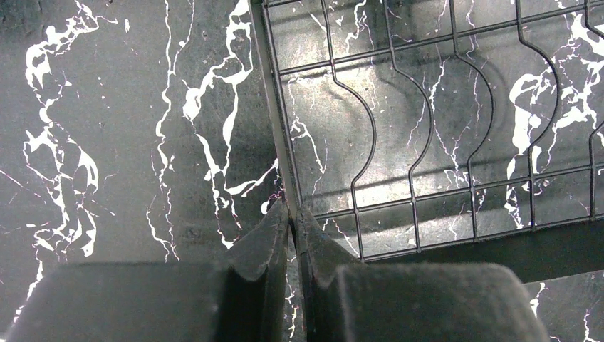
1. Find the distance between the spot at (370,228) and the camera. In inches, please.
The camera is 8.5in from the spot at (370,228).
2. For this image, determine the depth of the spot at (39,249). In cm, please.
22.7cm.
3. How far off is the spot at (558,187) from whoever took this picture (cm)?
The camera is 20.8cm from the spot at (558,187).
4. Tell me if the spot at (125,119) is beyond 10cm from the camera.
yes
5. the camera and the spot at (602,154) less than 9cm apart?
no
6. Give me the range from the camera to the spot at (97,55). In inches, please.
Around 7.9in.
